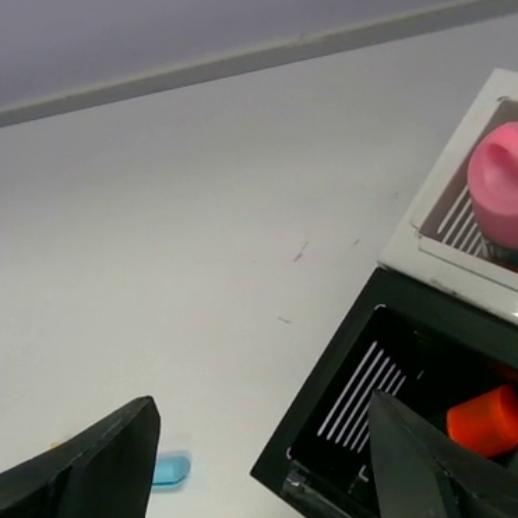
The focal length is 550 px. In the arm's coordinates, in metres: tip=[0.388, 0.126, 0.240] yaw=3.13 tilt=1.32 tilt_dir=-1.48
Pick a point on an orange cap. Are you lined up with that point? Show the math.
Orange cap: pixel (489, 425)
Spot straight below the gripper: (418, 503)
Offset right in the picture ~ 0.052 m
Offset up in the picture ~ 0.016 m
Picture right, in the arm's axes = (cos(yaw), sin(yaw)) = (cos(3.13), sin(3.13)) = (-1.000, 0.012)
Picture up, in the arm's axes = (-sin(yaw), cos(yaw)) = (-0.012, -1.000)
Move = offset right * picture right + offset up * picture up = 0.052 * (-1.000, 0.012) + 0.016 * (-0.012, -1.000) = (-0.052, -0.015) m
Target = tip + move = (0.388, 0.126) + (-0.052, -0.015) = (0.336, 0.111) m
Length of the move = sqrt((-0.052)**2 + (-0.015)**2) = 0.054 m
Lined up (within 0.02 m)? 0.054 >= 0.02, so no
